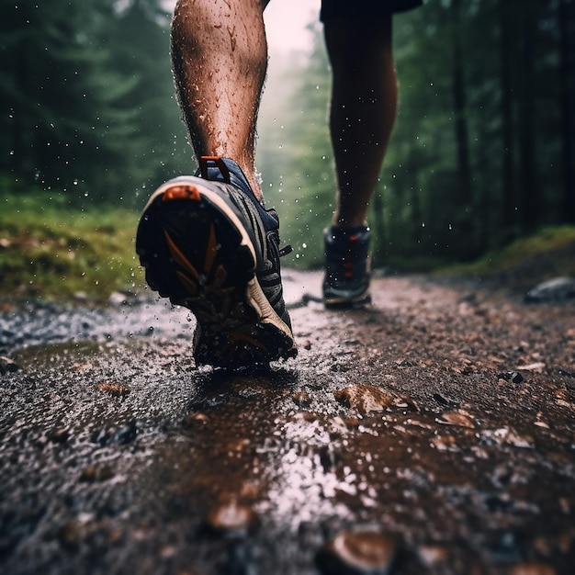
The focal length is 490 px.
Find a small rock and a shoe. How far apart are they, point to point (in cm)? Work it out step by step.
Small rock: at (365, 398), depth ≈ 59.4 cm
Shoe: at (219, 264), depth ≈ 55.1 cm
Offset in the image plane ≈ 23.5 cm
Depth offset = 59.4 - 55.1 = 4.3 cm
Straight-line distance = √(offset in the image plane² + depth offset²) = √(23.5² + 4.3²) = 23.9 cm
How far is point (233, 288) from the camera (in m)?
0.57
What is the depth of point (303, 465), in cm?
45.9
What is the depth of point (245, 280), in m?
0.56
